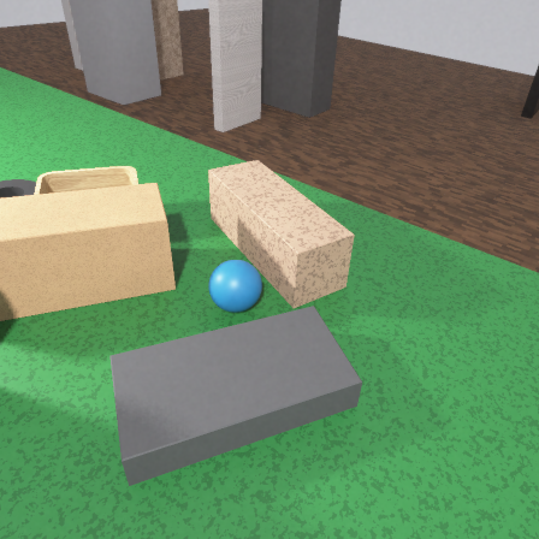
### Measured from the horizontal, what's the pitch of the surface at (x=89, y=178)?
roughly 90°

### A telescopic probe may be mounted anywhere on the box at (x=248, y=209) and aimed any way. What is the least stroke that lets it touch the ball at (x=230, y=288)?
roughly 1.8 cm

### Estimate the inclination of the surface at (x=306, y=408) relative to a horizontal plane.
roughly 90°

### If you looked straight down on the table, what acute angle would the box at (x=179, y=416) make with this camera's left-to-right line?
roughly 20°

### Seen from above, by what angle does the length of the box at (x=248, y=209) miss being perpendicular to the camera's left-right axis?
roughly 32°

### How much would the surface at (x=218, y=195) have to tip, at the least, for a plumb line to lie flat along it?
roughly 0°

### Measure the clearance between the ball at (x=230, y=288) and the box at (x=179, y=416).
roughly 2.6 cm

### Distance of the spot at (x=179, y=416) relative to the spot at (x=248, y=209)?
roughly 19.3 cm

